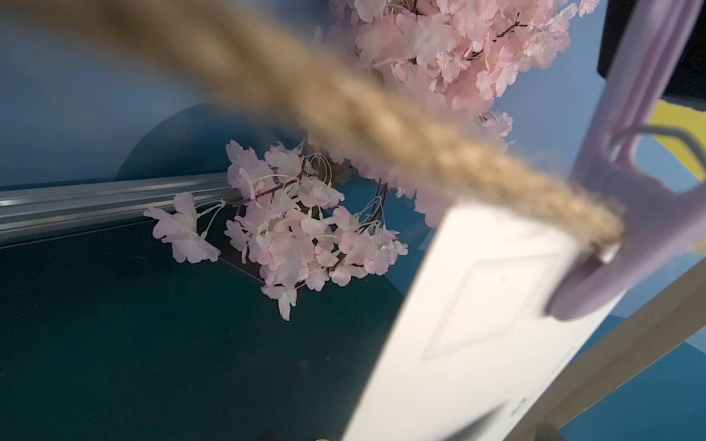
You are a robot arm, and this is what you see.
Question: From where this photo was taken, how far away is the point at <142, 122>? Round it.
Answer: 47 centimetres

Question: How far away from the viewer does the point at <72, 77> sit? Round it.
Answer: 39 centimetres

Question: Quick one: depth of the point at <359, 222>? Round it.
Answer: 41 centimetres

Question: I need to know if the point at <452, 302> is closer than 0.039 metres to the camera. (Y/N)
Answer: N

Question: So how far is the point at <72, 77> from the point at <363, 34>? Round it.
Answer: 28 centimetres

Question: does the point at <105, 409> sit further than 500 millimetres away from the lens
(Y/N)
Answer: N

